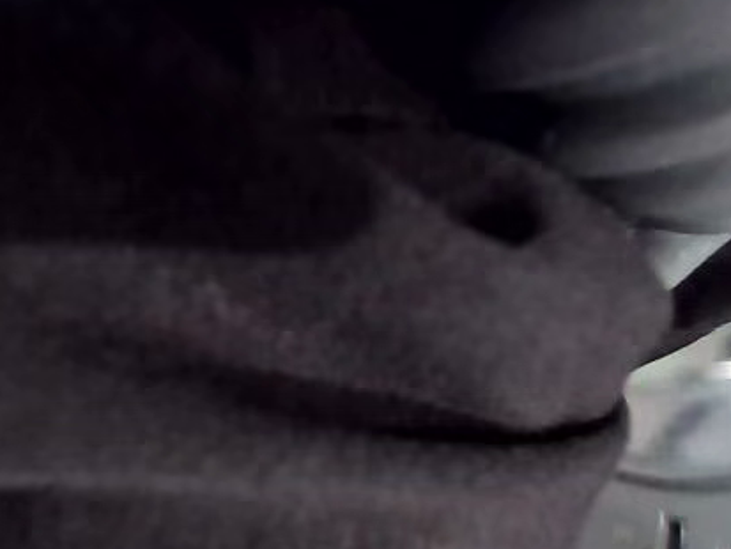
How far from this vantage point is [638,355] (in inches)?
3.03

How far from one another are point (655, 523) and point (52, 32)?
1.263 feet

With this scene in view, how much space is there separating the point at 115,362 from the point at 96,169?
18mm

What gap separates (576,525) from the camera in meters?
0.08

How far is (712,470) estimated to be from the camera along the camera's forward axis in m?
0.30

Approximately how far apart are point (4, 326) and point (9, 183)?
13 millimetres

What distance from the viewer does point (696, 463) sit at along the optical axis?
309mm

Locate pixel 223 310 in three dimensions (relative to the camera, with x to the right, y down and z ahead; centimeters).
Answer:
(-1.6, 0.4, 6.0)

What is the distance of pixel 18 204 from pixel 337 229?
28 millimetres

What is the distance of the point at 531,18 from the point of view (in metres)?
0.06

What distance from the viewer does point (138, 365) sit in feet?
0.20

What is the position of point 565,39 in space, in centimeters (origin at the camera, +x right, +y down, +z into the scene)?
(2.1, -2.5, 5.5)

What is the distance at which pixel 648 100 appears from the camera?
0.06 m

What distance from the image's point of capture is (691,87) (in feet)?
0.19

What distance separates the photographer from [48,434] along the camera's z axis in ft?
0.16

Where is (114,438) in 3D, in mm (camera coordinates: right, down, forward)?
(-23, 15, 51)
